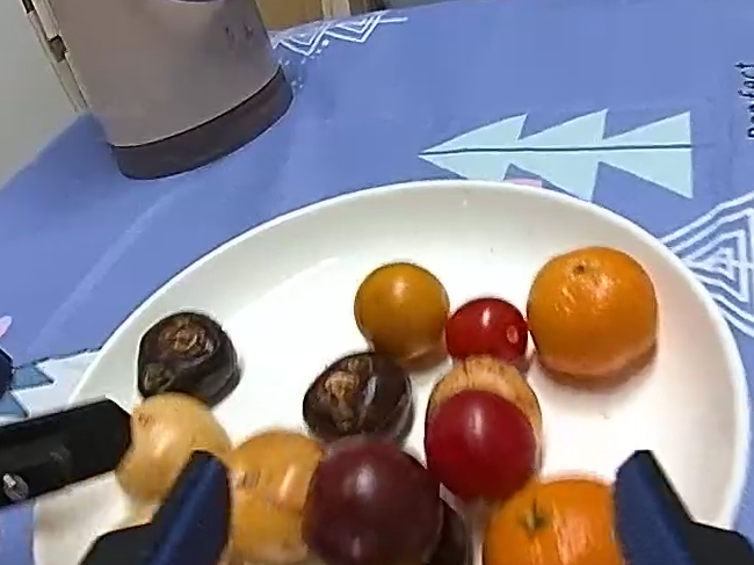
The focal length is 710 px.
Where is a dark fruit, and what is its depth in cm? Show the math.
Location: (362, 393)
Opposite edges: (304, 398), (412, 396)
Size in pixels = √((412 - 304)² + (398 - 396)²) = 108 px
Physical size ≈ 3.9 cm
Distance = focal length · physical size / size in pixels = 710 · 3.9 / 108 = 25.6 cm
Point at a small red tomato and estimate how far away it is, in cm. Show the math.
Location: (478, 441)
Opposite edges: (425, 445), (537, 445)
Size in pixels = 537 - 425 = 112 px
Physical size ≈ 3.1 cm
Distance = focal length · physical size / size in pixels = 710 · 3.1 / 112 = 19.7 cm
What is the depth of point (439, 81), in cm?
50.7
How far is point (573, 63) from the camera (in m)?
0.48
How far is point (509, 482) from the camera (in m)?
0.19
